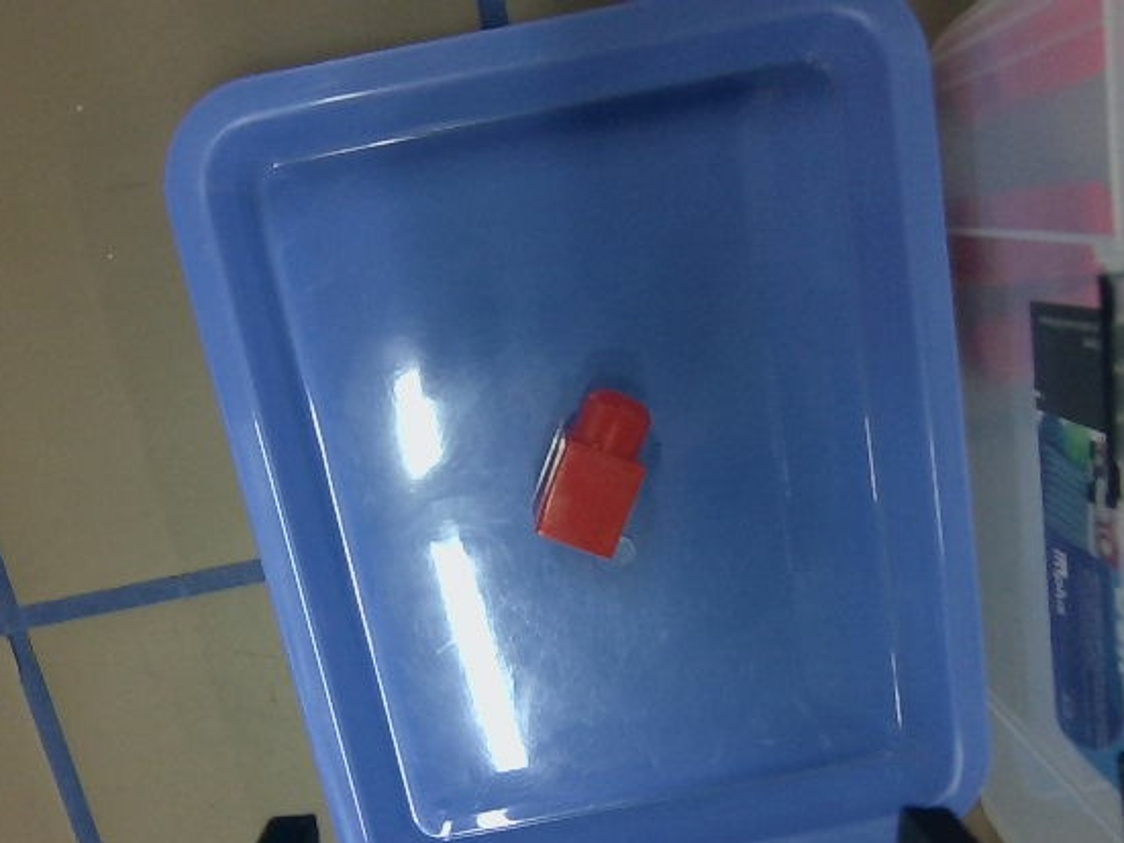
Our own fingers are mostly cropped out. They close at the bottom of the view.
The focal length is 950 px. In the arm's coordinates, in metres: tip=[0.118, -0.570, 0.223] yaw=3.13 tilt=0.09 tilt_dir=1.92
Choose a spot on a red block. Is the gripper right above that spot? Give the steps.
Red block: pixel (594, 474)
Going straight down, the gripper lands at: (550, 549)
Offset right in the picture ≈ 0.016 m
Offset up in the picture ≈ 0.027 m
Picture right, in the arm's axes = (cos(yaw), sin(yaw)) = (cos(3.13), sin(3.13)) = (-1.000, 0.012)
Picture up, in the arm's axes = (-sin(yaw), cos(yaw)) = (-0.012, -1.000)
Move = offset right · picture right + offset up · picture up = 0.016 · (-1.000, 0.012) + 0.027 · (-0.012, -1.000) = (-0.016, -0.027) m
Target = tip + move = (0.118, -0.570) + (-0.016, -0.027) = (0.102, -0.597) m
Distance to move = √((-0.016)² + (-0.027)²) = 0.031 m
Lined up (within 0.02 m)? 0.031 ≥ 0.02, so no
